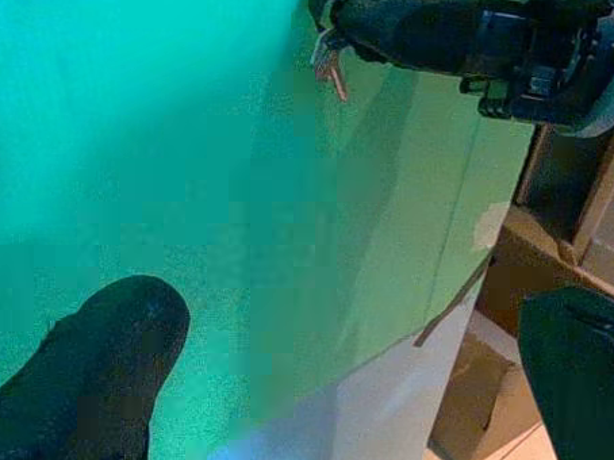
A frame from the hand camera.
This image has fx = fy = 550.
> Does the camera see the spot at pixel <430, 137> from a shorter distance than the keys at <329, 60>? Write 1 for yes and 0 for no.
0
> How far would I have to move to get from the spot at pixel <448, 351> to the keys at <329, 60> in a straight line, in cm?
38.6 centimeters.
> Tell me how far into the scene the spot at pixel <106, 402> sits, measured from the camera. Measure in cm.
6.8 centimeters.
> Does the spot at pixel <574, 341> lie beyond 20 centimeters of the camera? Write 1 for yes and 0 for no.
0
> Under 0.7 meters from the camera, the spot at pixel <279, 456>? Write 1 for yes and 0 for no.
1
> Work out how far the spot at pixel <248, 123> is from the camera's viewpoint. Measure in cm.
23.5 centimeters.
